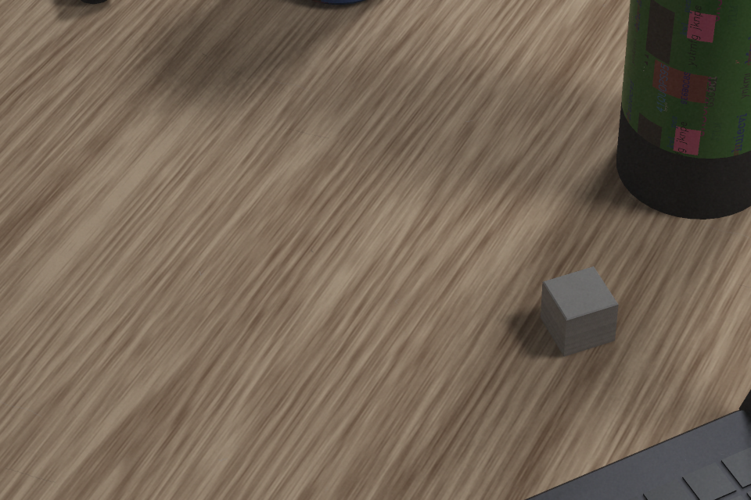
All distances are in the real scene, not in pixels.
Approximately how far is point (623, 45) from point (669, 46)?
158mm

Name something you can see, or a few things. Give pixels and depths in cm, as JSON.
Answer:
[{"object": "cube", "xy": [579, 311], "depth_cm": 84.7}]

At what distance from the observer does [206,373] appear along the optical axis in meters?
0.861

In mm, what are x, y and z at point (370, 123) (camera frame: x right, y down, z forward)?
(-3, -64, 974)

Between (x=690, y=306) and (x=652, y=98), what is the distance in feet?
0.317

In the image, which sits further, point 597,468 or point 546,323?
point 546,323

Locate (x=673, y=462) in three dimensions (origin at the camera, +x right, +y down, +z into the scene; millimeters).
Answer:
(125, 89, 805)

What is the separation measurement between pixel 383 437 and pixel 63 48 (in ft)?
1.033

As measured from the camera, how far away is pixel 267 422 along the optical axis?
33.09 inches

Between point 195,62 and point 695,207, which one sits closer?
point 695,207

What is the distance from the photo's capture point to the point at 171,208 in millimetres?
934

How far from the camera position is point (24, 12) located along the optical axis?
104.3 centimetres

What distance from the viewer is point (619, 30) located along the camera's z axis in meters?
1.020

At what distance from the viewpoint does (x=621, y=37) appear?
101.6 cm

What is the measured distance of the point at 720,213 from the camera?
3.015 ft

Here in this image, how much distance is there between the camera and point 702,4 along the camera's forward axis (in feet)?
2.721

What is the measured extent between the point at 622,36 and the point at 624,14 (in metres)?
0.018

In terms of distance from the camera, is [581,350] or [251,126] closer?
[581,350]
